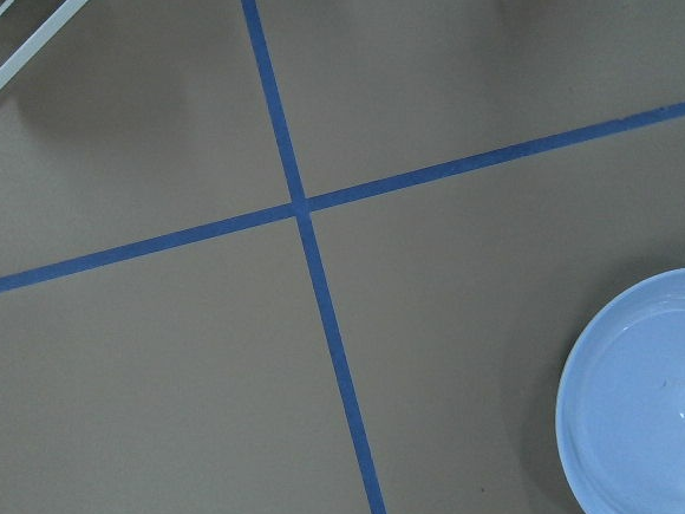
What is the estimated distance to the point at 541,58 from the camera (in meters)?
0.394

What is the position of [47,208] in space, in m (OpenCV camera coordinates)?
(-0.205, -0.034, 0.378)

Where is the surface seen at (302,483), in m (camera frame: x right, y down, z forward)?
(-0.027, 0.157, 0.376)

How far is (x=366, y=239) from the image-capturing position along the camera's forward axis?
0.385 metres

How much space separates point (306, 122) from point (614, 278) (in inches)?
9.57

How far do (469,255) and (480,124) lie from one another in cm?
9.3

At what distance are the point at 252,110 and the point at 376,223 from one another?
0.118 m

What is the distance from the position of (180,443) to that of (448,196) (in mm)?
253

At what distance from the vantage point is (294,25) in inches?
15.34

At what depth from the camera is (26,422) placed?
372 mm

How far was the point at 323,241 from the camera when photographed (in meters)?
0.384

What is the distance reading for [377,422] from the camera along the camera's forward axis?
380mm

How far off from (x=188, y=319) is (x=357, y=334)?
0.118 m

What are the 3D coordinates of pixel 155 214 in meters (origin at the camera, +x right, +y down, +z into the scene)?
(-0.130, -0.030, 0.381)

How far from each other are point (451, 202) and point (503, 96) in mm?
84

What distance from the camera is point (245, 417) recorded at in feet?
1.236

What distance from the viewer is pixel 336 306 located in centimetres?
38.2

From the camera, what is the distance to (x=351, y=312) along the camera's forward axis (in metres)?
0.382
